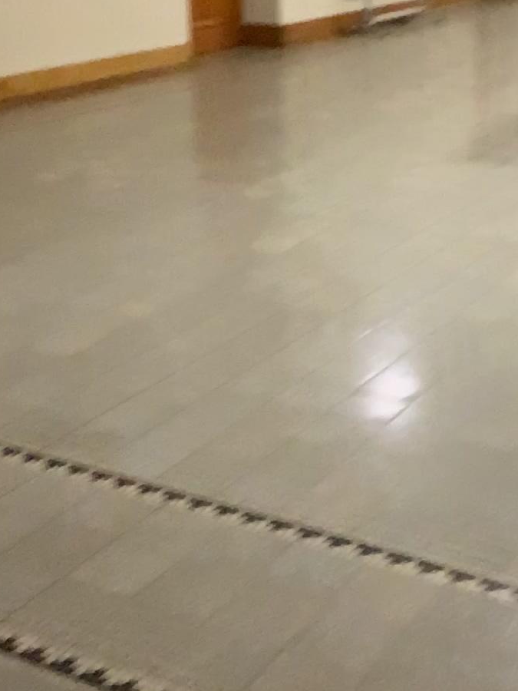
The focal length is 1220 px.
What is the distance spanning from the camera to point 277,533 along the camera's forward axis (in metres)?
3.14

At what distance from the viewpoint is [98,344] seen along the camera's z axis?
14.5ft

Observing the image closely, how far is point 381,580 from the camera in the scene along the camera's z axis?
9.60ft

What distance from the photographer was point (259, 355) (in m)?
4.30

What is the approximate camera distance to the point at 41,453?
11.8 feet

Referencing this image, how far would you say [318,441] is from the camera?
3.64 meters

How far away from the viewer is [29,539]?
10.3ft

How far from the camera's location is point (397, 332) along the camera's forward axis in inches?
177

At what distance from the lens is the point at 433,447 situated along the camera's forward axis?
360 cm
